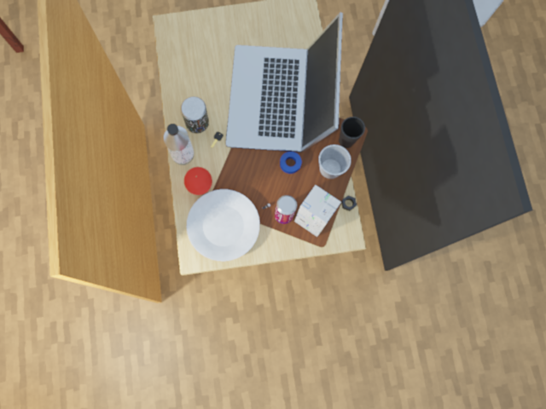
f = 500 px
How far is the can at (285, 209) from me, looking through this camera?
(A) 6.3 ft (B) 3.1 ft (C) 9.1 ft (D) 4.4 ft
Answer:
D
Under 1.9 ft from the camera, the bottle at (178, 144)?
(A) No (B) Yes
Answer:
A
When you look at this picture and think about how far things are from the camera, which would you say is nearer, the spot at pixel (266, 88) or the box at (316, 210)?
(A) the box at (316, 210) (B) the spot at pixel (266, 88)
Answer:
A
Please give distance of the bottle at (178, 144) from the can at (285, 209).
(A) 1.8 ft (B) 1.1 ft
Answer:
B
